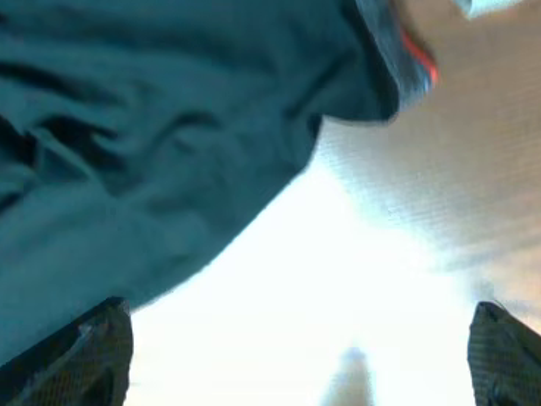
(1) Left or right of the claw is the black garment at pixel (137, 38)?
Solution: The answer is left.
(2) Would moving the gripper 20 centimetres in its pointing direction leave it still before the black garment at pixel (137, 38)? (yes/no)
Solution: Yes.
